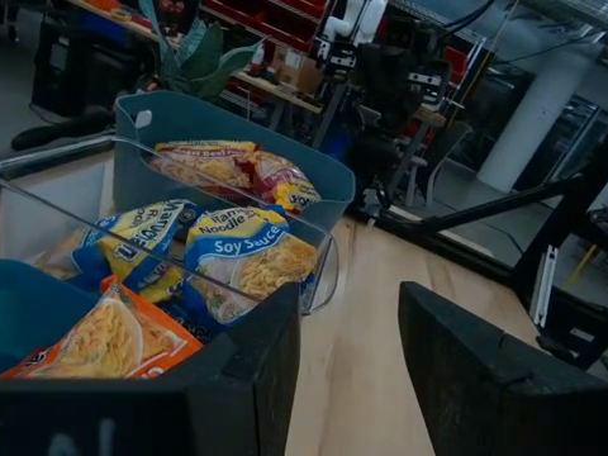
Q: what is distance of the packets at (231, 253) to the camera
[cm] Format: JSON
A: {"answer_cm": 30.9}
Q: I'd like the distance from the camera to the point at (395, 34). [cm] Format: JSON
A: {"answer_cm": 59.2}
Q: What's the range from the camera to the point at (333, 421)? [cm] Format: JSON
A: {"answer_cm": 32.2}
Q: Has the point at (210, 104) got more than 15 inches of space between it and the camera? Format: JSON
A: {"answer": true}
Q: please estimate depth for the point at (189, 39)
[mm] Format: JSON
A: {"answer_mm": 566}
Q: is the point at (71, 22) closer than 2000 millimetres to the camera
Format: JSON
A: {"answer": false}
